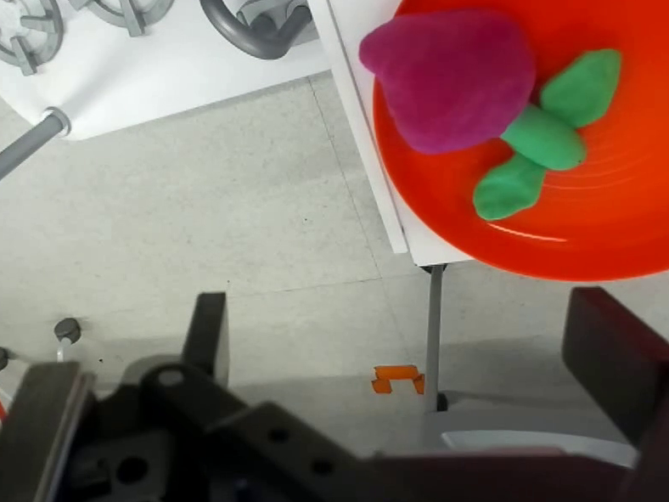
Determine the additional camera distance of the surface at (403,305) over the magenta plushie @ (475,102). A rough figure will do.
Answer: 48 inches
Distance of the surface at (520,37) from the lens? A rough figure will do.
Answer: 10 inches
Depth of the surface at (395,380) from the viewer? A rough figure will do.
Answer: 63 inches
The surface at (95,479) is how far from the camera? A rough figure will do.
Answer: 4 inches
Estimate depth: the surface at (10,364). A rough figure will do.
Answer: 74 inches
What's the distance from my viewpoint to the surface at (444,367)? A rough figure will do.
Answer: 61 inches
